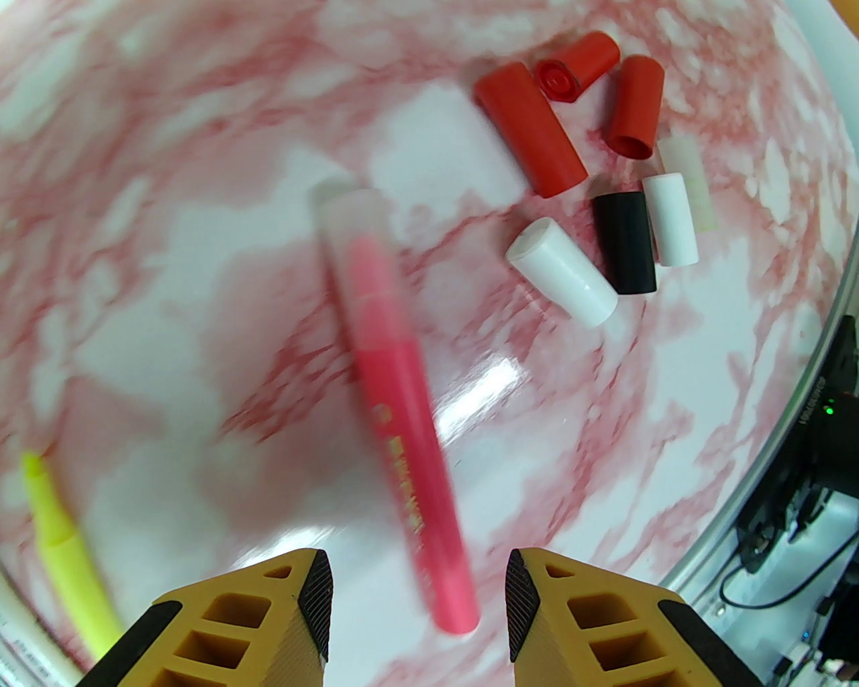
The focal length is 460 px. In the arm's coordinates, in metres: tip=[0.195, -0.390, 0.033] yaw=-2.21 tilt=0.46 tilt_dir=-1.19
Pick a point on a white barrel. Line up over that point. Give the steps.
White barrel: at (544, 253)
Going straight down, the gripper lands at: (367, 504)
Error right in the picture ~ 0.043 m
Error up in the picture ~ 0.067 m
Picture right, in the arm's axes = (cos(yaw), sin(yaw)) = (cos(-2.21), sin(-2.21)) = (-0.597, -0.803)
Picture up, in the arm's axes = (-sin(yaw), cos(yaw)) = (0.803, -0.597)
Move = error right * picture right + error up * picture up = 0.043 * (-0.597, -0.803) + 0.067 * (0.803, -0.597) = (0.028, -0.075) m
Target = tip + move = (0.195, -0.390) + (0.028, -0.075) = (0.223, -0.465) m
Length of the move = sqrt(0.028**2 + (-0.075)**2) = 0.080 m
Lined up to begin with (within 0.02 m)? 0.080 >= 0.02, so no
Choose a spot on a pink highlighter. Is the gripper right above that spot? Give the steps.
Pink highlighter: at (386, 349)
Going straight down, the gripper lands at: (367, 504)
Error right in the picture ~ 0.003 m
Error up in the picture ~ 0.043 m
Picture right, in the arm's axes = (cos(yaw), sin(yaw)) = (cos(-2.21), sin(-2.21)) = (-0.597, -0.803)
Picture up, in the arm's axes = (-sin(yaw), cos(yaw)) = (0.803, -0.597)
Move = error right * picture right + error up * picture up = 0.003 * (-0.597, -0.803) + 0.043 * (0.803, -0.597) = (0.033, -0.028) m
Target = tip + move = (0.195, -0.390) + (0.033, -0.028) = (0.228, -0.418) m
Length of the move = sqrt(0.033**2 + (-0.028)**2) = 0.043 m
Lined up (within 0.02 m)? 0.043 >= 0.02, so no
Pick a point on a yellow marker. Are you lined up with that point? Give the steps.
Yellow marker: at (61, 547)
Going straight down, the gripper lands at: (367, 504)
Error right in the picture ~ -0.091 m
Error up in the picture ~ -0.009 m
Picture right, in the arm's axes = (cos(yaw), sin(yaw)) = (cos(-2.21), sin(-2.21)) = (-0.597, -0.803)
Picture up, in the arm's axes = (-sin(yaw), cos(yaw)) = (0.803, -0.597)
Move = error right * picture right + error up * picture up = -0.091 * (-0.597, -0.803) + (-0.009) * (0.803, -0.597) = (0.047, 0.078) m
Target = tip + move = (0.195, -0.390) + (0.047, 0.078) = (0.242, -0.312) m
Length of the move = sqrt(0.047**2 + 0.078**2) = 0.091 m
Lined up (within 0.02 m)? 0.091 >= 0.02, so no
